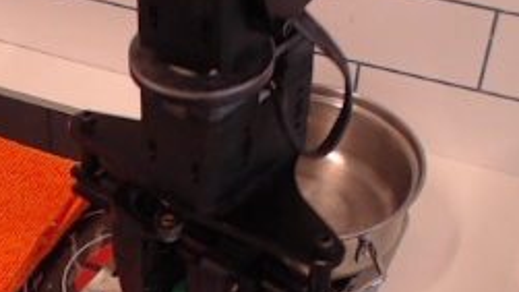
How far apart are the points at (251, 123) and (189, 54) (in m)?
0.033
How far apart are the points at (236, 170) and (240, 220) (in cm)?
1.4
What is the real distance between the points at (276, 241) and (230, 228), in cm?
1.5
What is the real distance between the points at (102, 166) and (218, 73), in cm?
8.6
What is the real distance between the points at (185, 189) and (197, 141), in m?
0.020
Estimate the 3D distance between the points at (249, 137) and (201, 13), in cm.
4.8
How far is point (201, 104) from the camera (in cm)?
33.2
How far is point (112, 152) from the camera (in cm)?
38.5
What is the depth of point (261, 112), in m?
0.356
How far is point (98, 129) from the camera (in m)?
0.394
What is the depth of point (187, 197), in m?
0.366
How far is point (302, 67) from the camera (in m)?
0.361
